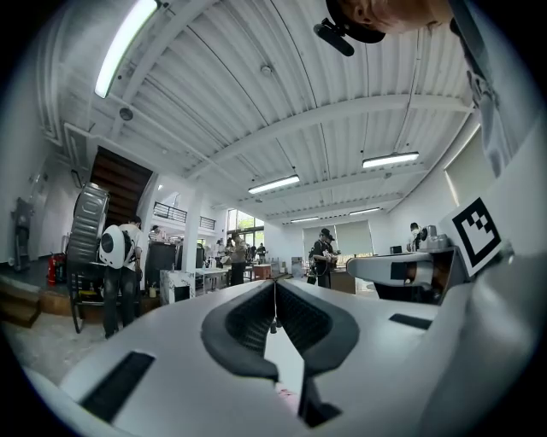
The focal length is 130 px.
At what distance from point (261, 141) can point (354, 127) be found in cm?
145.3

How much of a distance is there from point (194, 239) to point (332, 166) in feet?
10.98

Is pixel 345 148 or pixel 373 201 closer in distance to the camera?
pixel 345 148

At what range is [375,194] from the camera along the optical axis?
3.69 m

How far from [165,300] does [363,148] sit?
169.45 inches

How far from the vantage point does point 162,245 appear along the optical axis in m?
2.09

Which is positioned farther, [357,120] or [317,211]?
[317,211]

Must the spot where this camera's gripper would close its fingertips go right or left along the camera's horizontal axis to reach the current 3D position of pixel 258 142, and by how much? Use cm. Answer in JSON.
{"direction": "left", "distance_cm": 22.2}

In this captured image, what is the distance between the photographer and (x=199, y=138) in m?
1.74

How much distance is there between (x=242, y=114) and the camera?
1.45 m

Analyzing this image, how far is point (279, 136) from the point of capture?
6.074 ft

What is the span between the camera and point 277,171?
2.75m

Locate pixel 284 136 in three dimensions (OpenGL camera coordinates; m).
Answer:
(0.173, 1.294, -1.830)

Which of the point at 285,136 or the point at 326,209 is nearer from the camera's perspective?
the point at 285,136

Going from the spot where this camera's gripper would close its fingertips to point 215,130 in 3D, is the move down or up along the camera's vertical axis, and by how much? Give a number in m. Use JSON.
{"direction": "up", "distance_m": 1.383}

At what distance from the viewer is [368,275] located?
0.12 meters

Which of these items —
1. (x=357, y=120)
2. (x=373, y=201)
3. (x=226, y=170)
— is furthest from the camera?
(x=373, y=201)

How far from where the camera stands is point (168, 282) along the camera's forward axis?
150.7 cm

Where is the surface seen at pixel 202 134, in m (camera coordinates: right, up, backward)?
(-1.111, 1.312, -1.663)

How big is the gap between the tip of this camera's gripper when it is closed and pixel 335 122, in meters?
2.23

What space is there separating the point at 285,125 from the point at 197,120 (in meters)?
1.24

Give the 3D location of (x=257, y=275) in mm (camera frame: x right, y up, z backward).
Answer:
(-557, -2074, -4401)

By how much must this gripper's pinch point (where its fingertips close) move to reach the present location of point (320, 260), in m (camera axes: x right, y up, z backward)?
(0.905, -0.769, -2.207)

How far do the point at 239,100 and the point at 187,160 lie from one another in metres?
1.63

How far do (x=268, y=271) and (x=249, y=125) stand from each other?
456.4 centimetres

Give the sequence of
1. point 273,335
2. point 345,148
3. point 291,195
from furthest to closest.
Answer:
point 291,195, point 345,148, point 273,335

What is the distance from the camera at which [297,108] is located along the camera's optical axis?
138.2 centimetres
